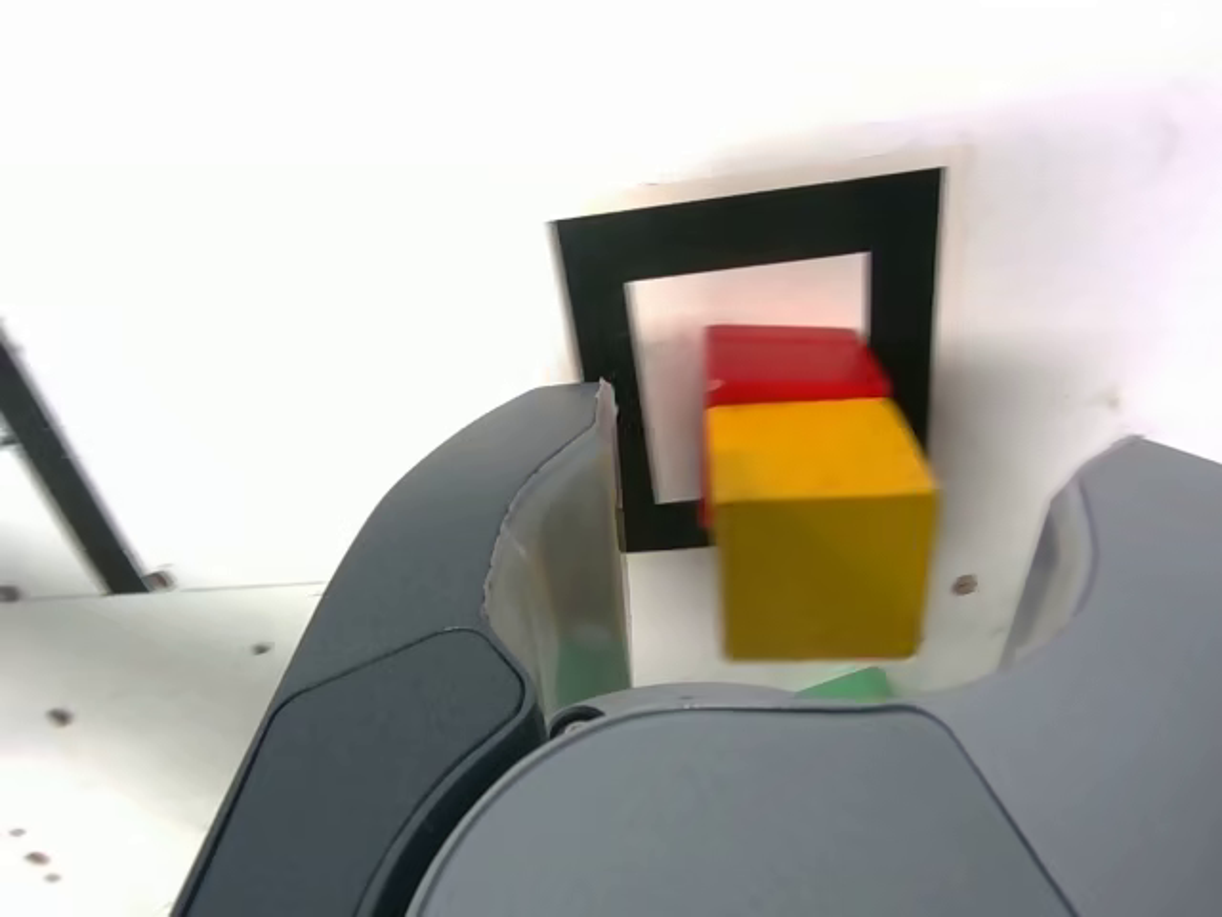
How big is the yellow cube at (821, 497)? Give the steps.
Physical span ≈ 5.6 cm
Endpoints: (818, 401), (828, 657)
Span in pixels = √((828 - 818)² + (657 - 401)²) = 256 px
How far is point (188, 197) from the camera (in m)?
0.199
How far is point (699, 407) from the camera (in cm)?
21.5
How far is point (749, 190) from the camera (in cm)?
18.5
